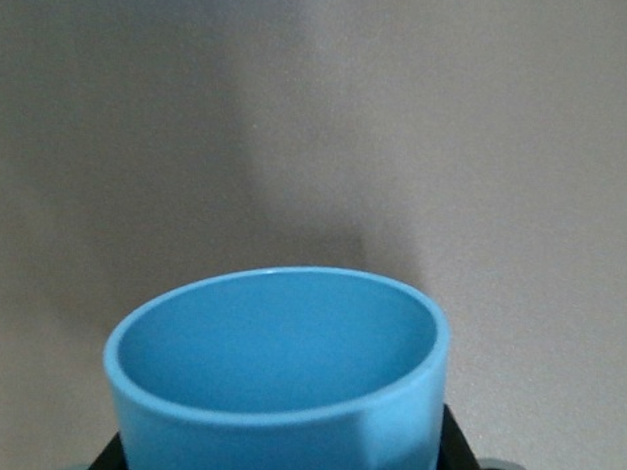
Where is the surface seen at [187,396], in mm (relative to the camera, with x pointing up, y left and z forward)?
(-47, 37, 150)

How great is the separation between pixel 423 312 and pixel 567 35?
0.370ft

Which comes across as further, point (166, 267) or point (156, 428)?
point (166, 267)

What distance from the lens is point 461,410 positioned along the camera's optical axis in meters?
0.176

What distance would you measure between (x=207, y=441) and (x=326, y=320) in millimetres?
67

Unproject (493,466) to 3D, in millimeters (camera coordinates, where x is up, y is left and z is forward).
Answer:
(-76, -59, 165)

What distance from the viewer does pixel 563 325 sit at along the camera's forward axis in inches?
6.94

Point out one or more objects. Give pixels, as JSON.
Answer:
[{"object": "cup", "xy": [279, 414]}]

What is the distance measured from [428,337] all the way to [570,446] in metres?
0.089

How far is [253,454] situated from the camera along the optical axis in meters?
0.100

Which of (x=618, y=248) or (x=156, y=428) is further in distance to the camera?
(x=618, y=248)

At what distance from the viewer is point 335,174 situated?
0.173 m

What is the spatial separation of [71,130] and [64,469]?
11.0 centimetres

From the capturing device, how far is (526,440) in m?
0.177

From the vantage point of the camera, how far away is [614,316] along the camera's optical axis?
177 millimetres

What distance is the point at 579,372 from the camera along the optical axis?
0.177 m

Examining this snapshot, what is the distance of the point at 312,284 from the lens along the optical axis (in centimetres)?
16.0
